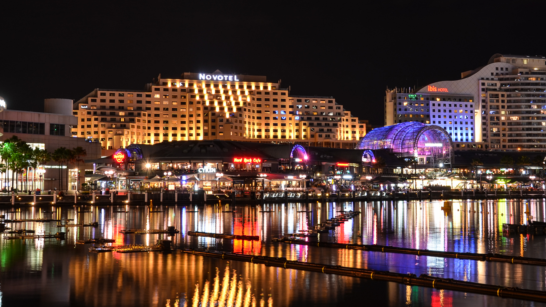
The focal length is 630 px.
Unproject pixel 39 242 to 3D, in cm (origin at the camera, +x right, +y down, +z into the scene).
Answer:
(-1062, 406, 2877)

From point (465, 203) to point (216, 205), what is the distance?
102ft

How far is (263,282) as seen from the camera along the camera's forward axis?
18.0 meters

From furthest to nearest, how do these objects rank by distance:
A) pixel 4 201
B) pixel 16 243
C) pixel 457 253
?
1. pixel 4 201
2. pixel 16 243
3. pixel 457 253

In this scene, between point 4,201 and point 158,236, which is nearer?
point 158,236

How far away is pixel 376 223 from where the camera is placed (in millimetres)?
43789

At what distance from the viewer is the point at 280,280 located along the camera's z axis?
18322 mm

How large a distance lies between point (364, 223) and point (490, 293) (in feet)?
90.3

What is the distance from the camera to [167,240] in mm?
27001

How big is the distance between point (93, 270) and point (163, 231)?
11.8 m

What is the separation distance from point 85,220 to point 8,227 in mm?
7629

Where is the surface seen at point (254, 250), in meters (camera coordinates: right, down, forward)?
(-0.76, 4.01, 25.78)

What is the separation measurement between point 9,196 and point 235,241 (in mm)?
41697

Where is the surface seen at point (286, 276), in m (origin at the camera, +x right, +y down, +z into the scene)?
(0.40, 3.77, 19.19)

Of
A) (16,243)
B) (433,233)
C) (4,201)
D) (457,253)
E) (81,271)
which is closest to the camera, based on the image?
(81,271)

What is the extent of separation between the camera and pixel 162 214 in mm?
50806

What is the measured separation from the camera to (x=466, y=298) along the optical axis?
15.6m

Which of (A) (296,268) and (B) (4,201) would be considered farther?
(B) (4,201)

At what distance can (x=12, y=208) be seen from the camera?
55.7 meters

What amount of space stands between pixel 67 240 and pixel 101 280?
12500 millimetres

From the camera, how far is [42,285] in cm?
1754

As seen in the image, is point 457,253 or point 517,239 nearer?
point 457,253

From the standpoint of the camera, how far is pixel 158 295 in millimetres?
15945
